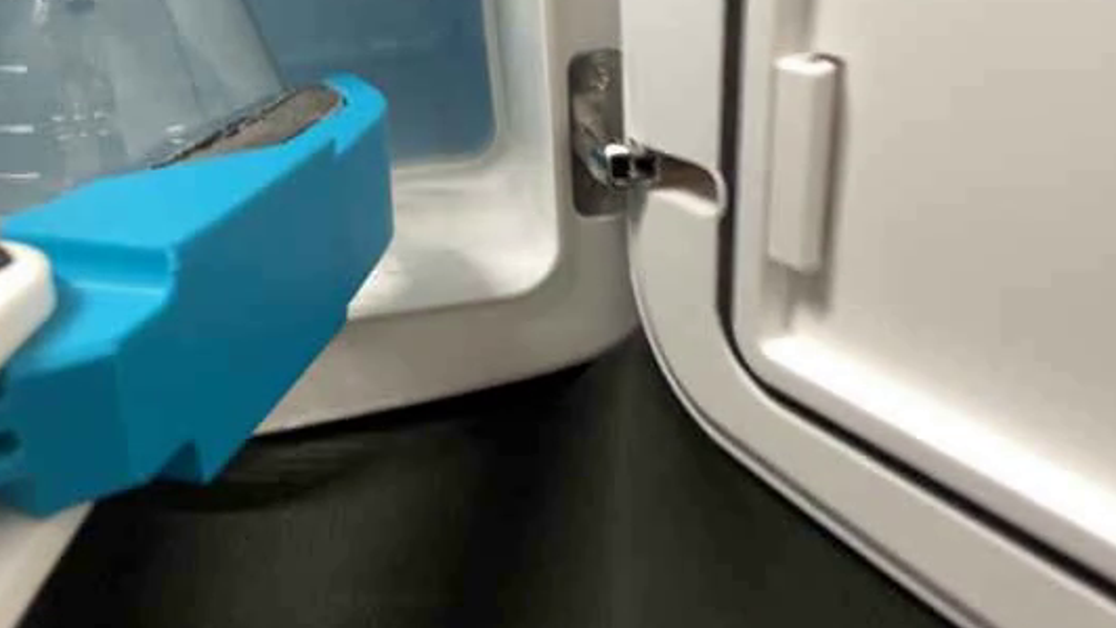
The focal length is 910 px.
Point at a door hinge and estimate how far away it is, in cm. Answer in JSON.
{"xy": [611, 164], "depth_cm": 17.2}
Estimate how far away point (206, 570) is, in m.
0.168
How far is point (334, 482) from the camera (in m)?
0.186
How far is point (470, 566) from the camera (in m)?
0.161
